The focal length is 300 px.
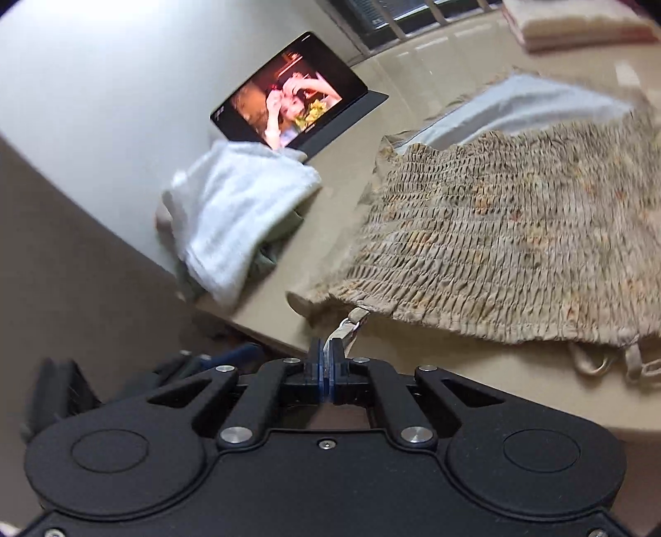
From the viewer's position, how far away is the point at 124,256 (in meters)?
0.557

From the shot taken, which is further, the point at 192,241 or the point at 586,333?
the point at 192,241

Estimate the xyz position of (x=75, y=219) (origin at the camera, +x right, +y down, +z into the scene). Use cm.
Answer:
(-52.5, -11.2, 48.1)

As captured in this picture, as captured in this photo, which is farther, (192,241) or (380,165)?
(192,241)

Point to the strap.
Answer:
[337, 333]

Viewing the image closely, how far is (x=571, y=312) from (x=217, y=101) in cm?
73.9

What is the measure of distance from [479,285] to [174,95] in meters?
0.682

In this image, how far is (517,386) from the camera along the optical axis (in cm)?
13.6

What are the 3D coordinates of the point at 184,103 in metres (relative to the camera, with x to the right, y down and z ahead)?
(-0.312, -0.371, 0.551)

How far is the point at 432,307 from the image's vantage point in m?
0.199

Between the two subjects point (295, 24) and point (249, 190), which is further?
point (295, 24)

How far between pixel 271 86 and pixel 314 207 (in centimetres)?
34.6

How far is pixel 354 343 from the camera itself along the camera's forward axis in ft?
0.745

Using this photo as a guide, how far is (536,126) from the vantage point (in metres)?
0.208

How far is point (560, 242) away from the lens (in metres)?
0.155

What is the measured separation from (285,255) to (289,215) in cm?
5.2

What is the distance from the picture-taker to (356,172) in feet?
1.245

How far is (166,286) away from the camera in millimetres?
626
